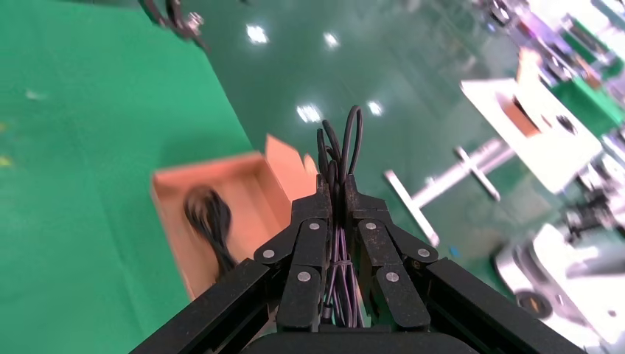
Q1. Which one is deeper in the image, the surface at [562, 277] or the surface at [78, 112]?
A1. I'd go with the surface at [562, 277].

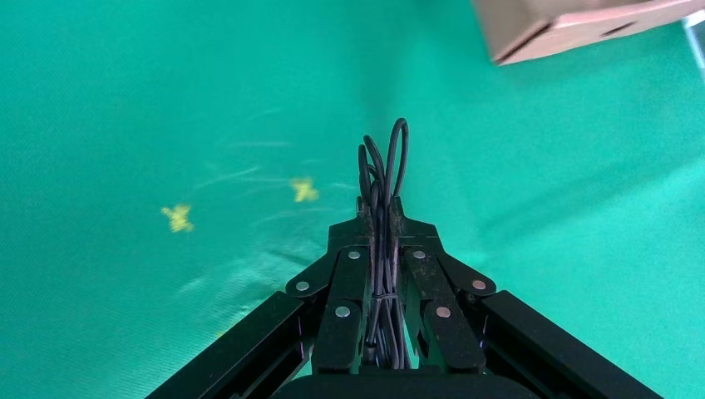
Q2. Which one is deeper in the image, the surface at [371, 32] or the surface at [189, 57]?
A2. I'd go with the surface at [371, 32].

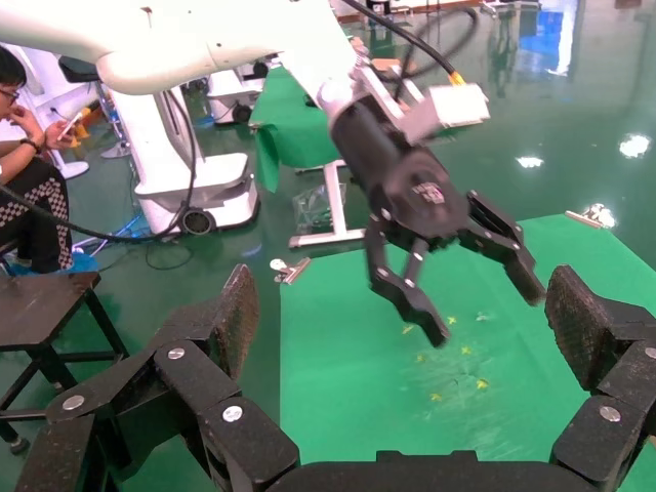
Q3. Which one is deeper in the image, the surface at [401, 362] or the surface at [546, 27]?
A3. I'd go with the surface at [546, 27].

